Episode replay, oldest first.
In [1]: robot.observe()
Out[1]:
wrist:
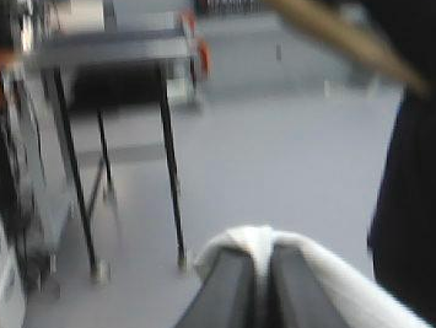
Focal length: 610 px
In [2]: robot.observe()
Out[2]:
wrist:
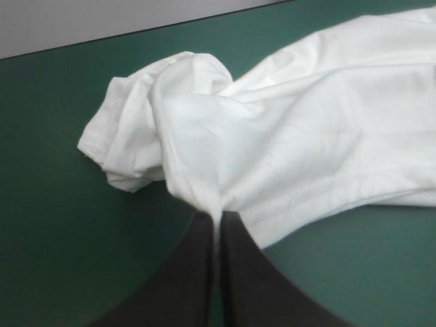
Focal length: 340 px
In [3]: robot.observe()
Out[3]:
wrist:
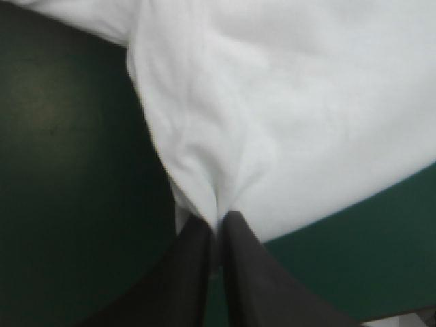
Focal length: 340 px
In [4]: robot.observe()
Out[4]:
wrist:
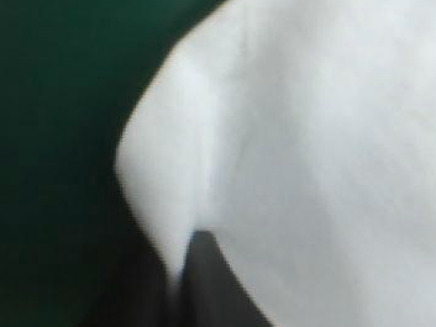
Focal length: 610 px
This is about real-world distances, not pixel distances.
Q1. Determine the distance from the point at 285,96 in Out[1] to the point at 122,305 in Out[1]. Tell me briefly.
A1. Straight line: 3.22 m.

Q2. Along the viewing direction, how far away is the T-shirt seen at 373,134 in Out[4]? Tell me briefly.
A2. That's 0.12 m.

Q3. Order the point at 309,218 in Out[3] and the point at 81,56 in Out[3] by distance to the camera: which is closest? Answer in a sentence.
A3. It looks like the point at 81,56 in Out[3] is nearer.

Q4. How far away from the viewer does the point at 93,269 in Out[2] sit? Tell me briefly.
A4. The depth is 0.28 m.

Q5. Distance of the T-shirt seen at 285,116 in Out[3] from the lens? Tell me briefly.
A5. Depth: 0.14 m.

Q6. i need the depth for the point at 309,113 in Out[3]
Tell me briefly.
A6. 0.14 m.

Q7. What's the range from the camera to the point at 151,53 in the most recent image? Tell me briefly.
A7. Roughly 0.11 m.

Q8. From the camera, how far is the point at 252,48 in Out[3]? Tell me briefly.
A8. I'd estimate 0.13 m.

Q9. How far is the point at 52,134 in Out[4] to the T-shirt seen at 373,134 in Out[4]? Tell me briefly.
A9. Close to 0.06 m.

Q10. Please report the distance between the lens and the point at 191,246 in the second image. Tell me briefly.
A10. Looks like 0.09 m.

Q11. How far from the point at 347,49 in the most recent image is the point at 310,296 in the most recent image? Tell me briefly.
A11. Roughly 0.05 m in a straight line.

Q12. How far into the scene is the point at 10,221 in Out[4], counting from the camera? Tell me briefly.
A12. Around 0.12 m.

